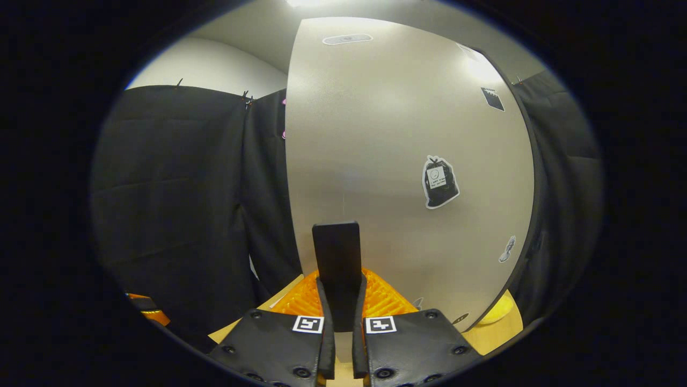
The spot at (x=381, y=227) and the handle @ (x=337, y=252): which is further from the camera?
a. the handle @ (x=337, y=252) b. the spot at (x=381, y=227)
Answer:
b. the spot at (x=381, y=227)
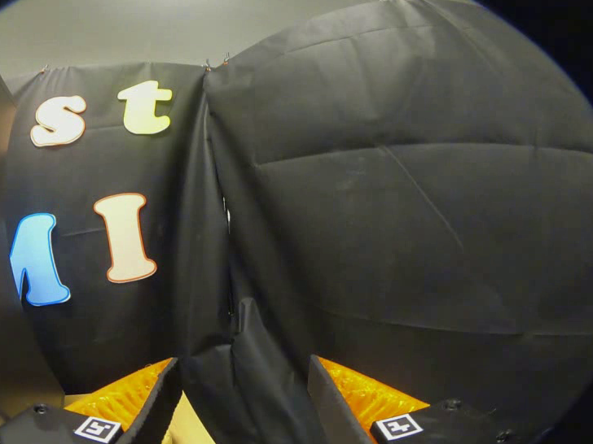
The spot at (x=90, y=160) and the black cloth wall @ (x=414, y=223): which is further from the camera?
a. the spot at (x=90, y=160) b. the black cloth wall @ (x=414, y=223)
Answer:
a. the spot at (x=90, y=160)
